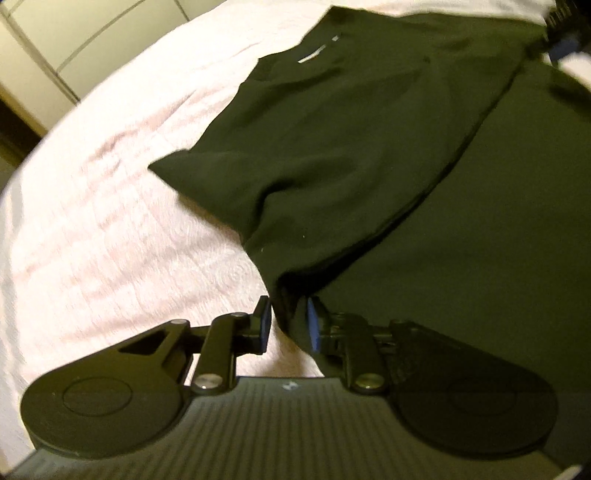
**Question:** Give me the depth of the spot at pixel (464, 420).
**Answer:** 42 millimetres

**Question:** Camera distance of the spot at pixel (100, 317)?
**Answer:** 195 millimetres

**Question:** What's the depth to the spot at pixel (393, 86)?
**Answer:** 208 millimetres

**Question:** Would you say the spot at pixel (207, 442) sits under 100 millimetres away from the camera? Yes or no?
**Answer:** Yes

**Question:** ok so the spot at pixel (119, 131) and the spot at pixel (139, 227), which one is further away from the camera in this shot
**Answer:** The spot at pixel (119, 131)

**Question:** does the spot at pixel (283, 92) exceed 90 millimetres in distance from the camera
Yes or no?
**Answer:** Yes

